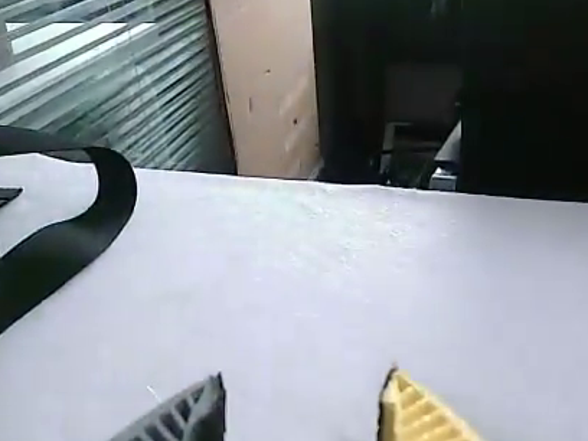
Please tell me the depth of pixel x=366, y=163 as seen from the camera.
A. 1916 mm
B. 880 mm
A
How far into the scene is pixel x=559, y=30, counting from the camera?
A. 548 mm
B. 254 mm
A
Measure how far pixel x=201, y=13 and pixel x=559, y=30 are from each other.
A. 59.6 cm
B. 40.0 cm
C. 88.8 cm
A
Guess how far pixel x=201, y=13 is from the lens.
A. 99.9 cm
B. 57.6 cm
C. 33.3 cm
A
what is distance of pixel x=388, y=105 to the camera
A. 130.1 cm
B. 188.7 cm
B
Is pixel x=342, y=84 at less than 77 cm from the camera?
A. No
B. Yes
A
